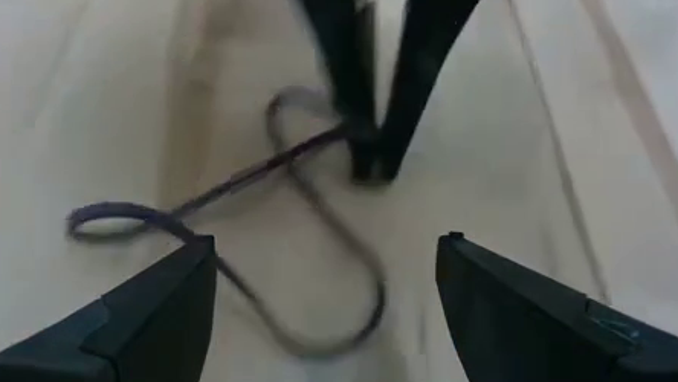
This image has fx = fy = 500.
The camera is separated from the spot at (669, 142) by 19 cm.
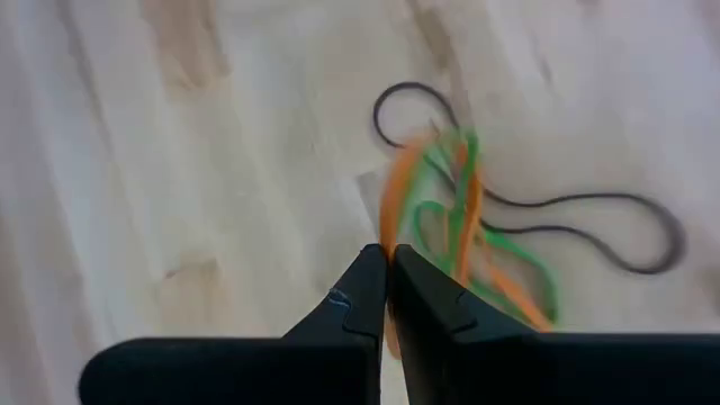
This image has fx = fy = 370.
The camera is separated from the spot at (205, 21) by 21 cm.
